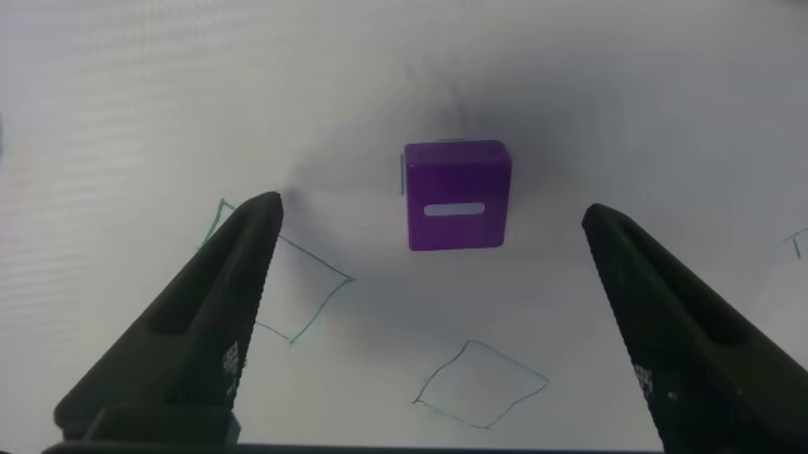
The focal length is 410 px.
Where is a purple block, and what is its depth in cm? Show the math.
Location: (457, 194)
Edges: (456, 141), (460, 249)
Apparent span = sqrt((460 - 456)^2 + (249 - 141)^2) = 108 px
Actual span: about 3.3 cm
Depth = focal length * actual span / apparent span = 410 * 3.3 / 108 = 12.5 cm
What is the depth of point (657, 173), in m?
0.133
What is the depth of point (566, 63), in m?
0.114
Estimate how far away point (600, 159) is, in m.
0.130
